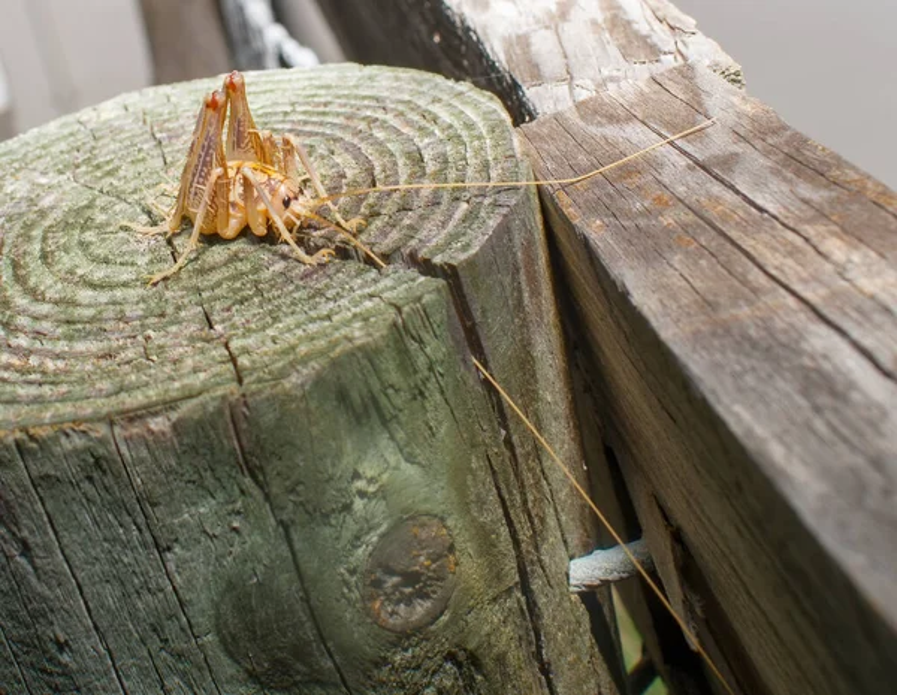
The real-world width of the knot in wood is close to 0.015 metres.
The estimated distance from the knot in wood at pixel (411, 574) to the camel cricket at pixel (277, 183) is 0.078 metres.
